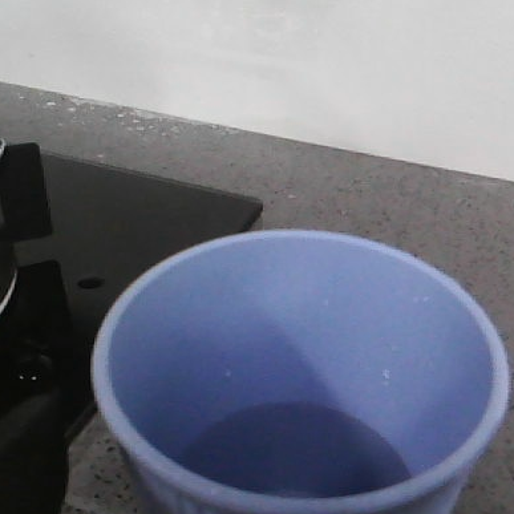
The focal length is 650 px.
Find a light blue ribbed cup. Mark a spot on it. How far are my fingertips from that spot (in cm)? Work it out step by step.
Where the fingertips would meet: at (315, 436), depth: about 11.7 cm
Light blue ribbed cup: at (302, 385), depth: about 17.9 cm
Ahead = object depth - fingertip depth = 17.9 - 11.7 = 6.2 cm
Right of the fingertips: about -0.3 cm
Down from the fingertips: about 0.3 cm
Distance = sqrt(ahead^2 + right^2 + down^2) = sqrt(6.2^2 + (-0.3)^2 + 0.3^2) = 6.2 cm
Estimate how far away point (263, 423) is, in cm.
18.2
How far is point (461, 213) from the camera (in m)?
0.395
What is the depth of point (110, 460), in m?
0.235
